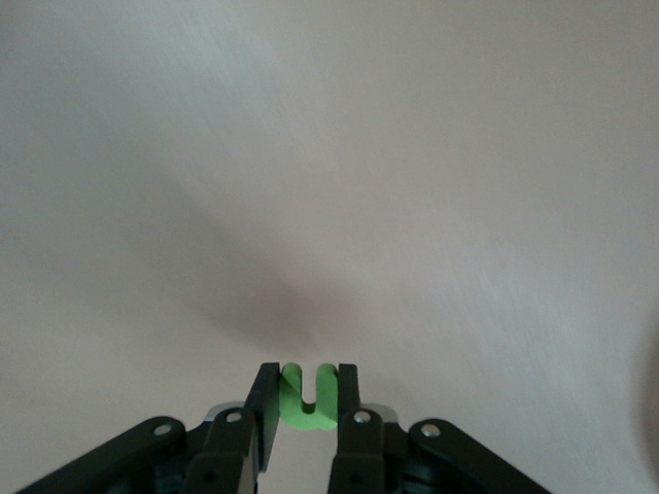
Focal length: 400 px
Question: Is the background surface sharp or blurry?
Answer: Soft and blurry

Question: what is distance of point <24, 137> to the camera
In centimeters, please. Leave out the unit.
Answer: 19.3

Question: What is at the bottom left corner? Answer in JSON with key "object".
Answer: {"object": "black gripper arm"}

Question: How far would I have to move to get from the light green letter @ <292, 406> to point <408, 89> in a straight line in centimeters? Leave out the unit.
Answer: 14.8

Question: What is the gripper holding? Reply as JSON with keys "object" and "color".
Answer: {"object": "U-shaped piece", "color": "green"}

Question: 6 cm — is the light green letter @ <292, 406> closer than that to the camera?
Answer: no

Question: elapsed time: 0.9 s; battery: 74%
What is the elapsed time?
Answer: 0.9 s

